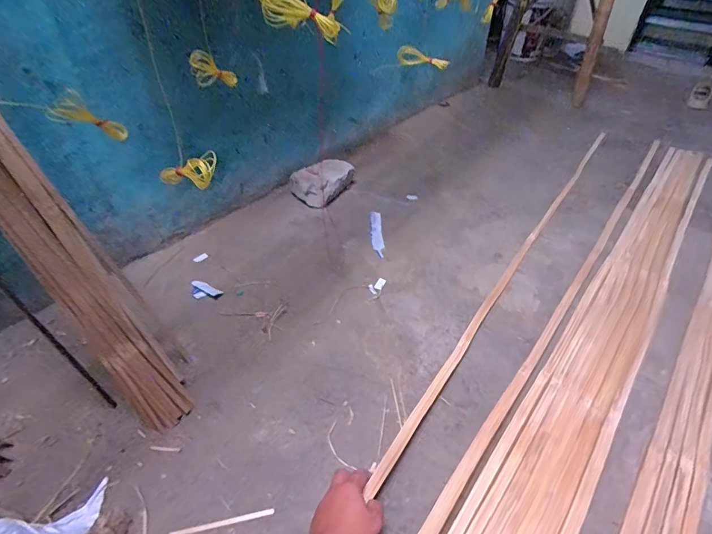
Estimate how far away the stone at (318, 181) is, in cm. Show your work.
Edges: (289, 181), (353, 181)
Physical size ≈ 20.0 cm
Apparent size = 353 - 289 = 64 px
Focal length ≈ 400 px
Distance from the camera = focal length × physical size / apparent size = 400 × 20.0 / 64 = 125.0 cm
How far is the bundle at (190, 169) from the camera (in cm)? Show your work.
Edges: (161, 180), (217, 157)
Physical size ≈ 6.6 cm
Apparent size = √((217 - 161)² + (180 - 157)²) = 61 px
Distance from the camera = focal length × physical size / apparent size = 400 × 6.6 / 61 = 43.3 cm
